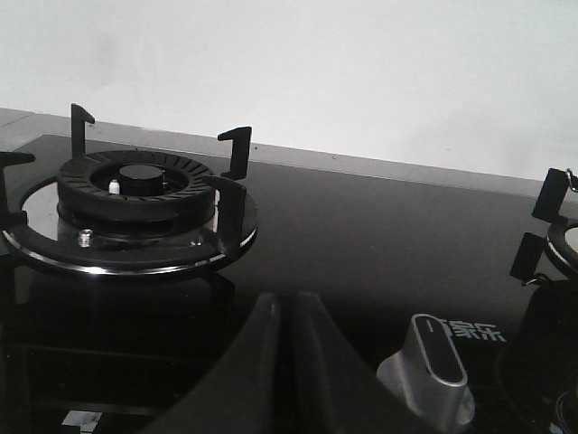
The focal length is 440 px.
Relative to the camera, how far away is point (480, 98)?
57.8 cm

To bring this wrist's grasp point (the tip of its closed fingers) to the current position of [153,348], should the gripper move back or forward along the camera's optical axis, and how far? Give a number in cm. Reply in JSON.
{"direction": "forward", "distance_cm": 10.1}

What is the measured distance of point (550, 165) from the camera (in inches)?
24.23

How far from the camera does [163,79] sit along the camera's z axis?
0.555 metres

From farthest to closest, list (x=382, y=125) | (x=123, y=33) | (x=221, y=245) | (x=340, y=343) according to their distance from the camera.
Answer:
1. (x=382, y=125)
2. (x=123, y=33)
3. (x=221, y=245)
4. (x=340, y=343)

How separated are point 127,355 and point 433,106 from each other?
1.614 feet

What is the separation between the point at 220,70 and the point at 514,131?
392mm

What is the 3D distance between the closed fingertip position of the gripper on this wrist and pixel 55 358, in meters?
0.142

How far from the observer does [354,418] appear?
0.066 meters

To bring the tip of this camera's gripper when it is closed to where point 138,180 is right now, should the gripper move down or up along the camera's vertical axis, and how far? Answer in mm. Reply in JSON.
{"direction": "up", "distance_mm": 46}

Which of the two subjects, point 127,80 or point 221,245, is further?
point 127,80

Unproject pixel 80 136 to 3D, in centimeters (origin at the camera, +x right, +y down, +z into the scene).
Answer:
(-17.9, -5.3, 38.5)

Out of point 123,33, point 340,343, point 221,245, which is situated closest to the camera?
point 340,343

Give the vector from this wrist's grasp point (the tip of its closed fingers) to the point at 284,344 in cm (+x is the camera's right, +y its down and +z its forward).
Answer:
(-0.2, 4.3, 11.5)

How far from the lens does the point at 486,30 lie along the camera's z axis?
54.8 cm

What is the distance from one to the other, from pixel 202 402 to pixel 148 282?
0.690 ft

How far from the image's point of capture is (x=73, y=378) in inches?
7.65

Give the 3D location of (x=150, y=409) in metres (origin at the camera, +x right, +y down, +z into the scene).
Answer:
(-0.057, 0.087, 0.185)

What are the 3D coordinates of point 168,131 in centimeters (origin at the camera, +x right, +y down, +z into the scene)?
(-15.7, -8.7, 57.8)

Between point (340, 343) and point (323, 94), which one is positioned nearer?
point (340, 343)

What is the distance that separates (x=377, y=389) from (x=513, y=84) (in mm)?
595

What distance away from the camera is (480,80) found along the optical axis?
1.868ft

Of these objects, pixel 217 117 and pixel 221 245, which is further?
pixel 217 117

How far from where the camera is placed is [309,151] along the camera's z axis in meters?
0.590

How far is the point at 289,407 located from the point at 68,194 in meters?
0.197

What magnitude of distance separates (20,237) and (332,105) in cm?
39.8

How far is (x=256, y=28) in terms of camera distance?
0.535 metres
